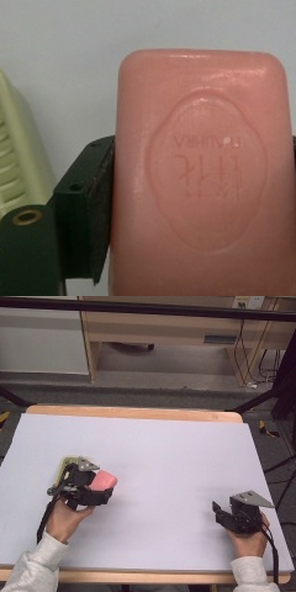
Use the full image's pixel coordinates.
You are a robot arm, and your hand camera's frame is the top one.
Tell me if the spot at pixel (174,195) is nearer to the camera than 6 inches. Answer: Yes.
Tell me if the soap bar at (205,177) is nearer to the camera than 1.6 inches. Answer: No.
Tell me if the spot at pixel (130,30) is nearer to the camera than 16 inches. Answer: Yes.
Tell me if the spot at pixel (208,24) is nearer to the camera than 6 inches. Answer: No.
Tell me if the spot at pixel (73,274) is nearer to the camera than 6.8 inches. Answer: Yes.
Tell me if the spot at pixel (76,134) is nearer to the camera than 3 inches. Answer: No.
Compute the norm of the vector from the spot at pixel (73,274) to the spot at pixel (208,24). (in inches) Answer in a sentence. Answer: A string stretched from the spot at pixel (73,274) to the spot at pixel (208,24) would measure 8 inches.
Distance from the spot at pixel (130,30) to the spot at pixel (96,255) in inches? Answer in a sentence. Answer: Measured point to point, the spot at pixel (96,255) and the spot at pixel (130,30) are 7 inches apart.
